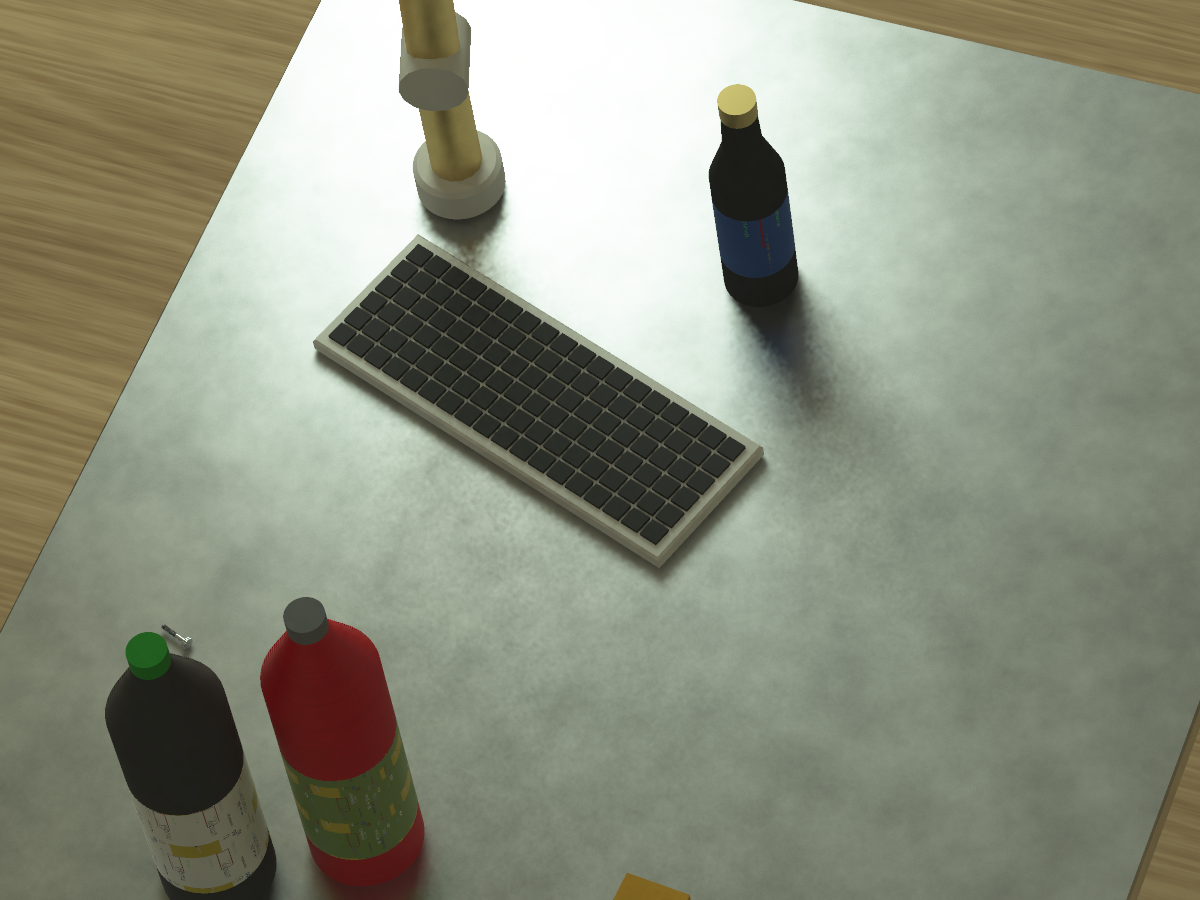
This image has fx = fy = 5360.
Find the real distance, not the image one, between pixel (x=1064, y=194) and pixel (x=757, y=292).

Roughly 26 centimeters.

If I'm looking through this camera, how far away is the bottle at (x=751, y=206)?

Close to 416 centimeters.

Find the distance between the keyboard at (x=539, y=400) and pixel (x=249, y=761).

Best guess: 38 centimeters.

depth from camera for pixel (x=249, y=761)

Roughly 408 centimeters.

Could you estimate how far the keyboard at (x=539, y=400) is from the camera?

Roughly 422 centimeters from the viewpoint.

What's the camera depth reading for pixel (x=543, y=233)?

434 centimeters, roughly.

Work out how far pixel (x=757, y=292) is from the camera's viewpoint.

Roughly 426 centimeters from the viewpoint.

